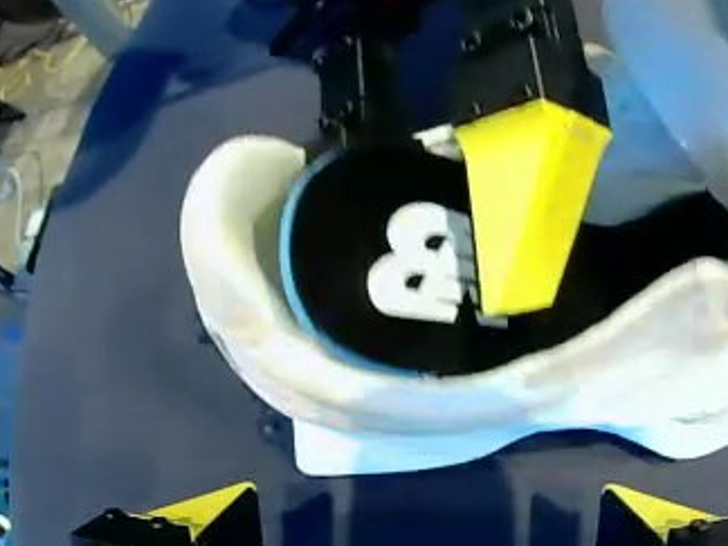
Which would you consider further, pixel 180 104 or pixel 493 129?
pixel 180 104

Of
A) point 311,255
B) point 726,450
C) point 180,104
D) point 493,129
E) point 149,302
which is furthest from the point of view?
point 180,104

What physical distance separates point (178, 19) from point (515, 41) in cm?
35.4

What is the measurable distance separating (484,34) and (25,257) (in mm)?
1027

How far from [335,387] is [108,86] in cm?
33.8

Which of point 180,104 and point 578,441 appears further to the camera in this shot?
point 180,104

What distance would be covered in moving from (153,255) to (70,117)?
1.725m

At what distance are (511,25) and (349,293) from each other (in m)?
0.074

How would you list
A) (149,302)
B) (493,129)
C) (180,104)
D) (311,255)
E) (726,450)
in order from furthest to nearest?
(180,104) → (149,302) → (726,450) → (311,255) → (493,129)

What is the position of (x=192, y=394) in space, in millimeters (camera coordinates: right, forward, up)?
(-85, 214, -56)

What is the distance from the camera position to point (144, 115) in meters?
0.292

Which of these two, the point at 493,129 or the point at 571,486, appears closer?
the point at 493,129

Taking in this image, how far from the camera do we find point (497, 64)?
84 millimetres

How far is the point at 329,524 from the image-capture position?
0.182 meters

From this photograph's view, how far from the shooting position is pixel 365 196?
12.7 centimetres

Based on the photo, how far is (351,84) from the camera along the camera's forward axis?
12.3 centimetres

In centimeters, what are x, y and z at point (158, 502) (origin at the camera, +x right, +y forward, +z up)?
(-10.5, 19.7, -10.7)

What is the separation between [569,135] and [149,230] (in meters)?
0.238

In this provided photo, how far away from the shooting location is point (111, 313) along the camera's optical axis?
239 millimetres

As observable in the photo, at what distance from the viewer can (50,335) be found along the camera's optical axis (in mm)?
242

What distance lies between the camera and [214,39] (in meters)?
0.310

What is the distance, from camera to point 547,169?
0.079m

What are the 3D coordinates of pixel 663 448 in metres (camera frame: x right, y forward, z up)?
(0.123, 0.157, -0.071)
